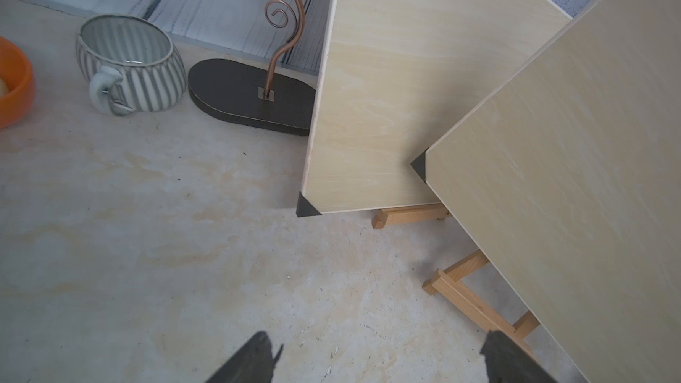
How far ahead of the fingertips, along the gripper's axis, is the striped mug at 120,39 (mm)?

297 mm

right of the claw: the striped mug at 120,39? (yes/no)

no

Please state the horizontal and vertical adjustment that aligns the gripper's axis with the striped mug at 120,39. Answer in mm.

left 307 mm, up 105 mm

